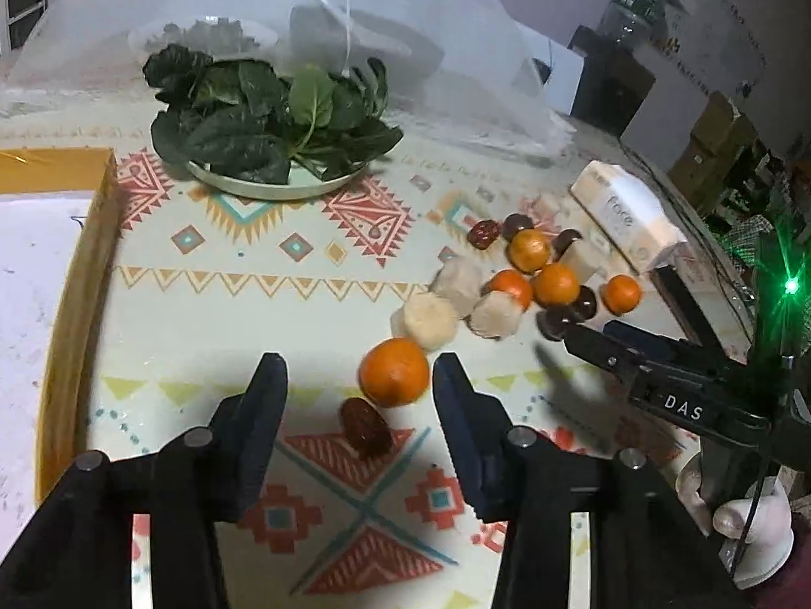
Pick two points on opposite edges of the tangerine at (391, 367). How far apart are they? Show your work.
True size ≈ 3.3 cm
Edges: (385, 340), (401, 405)
Size in the image = √((401 − 385)² + (405 − 340)²) = 67 px
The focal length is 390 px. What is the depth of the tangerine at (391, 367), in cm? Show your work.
Depth = focal length × true size ÷ size in the image = 390 × 3.3 ÷ 67 = 19.2 cm
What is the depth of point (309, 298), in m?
0.224
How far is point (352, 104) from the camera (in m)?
0.260
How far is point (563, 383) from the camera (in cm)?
23.2
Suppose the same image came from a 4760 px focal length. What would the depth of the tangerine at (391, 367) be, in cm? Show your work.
Depth = focal length × true size ÷ size in the image = 4760 × 3.3 ÷ 67 = 234.4 cm
